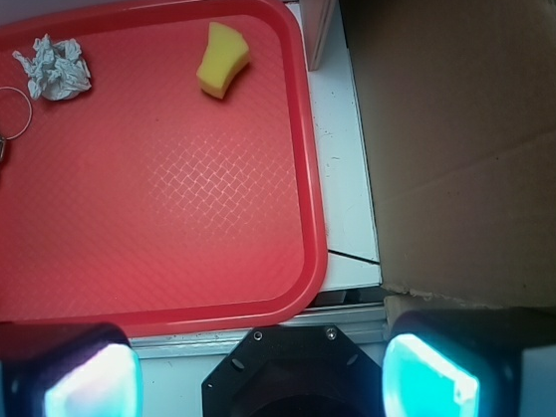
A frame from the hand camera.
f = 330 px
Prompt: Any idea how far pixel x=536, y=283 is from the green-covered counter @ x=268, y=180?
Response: I don't see any green-covered counter in this image.

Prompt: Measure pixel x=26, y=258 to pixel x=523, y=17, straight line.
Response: about 37.8 cm

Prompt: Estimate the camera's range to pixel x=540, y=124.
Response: about 12.6 cm

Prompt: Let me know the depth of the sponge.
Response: about 27.9 cm

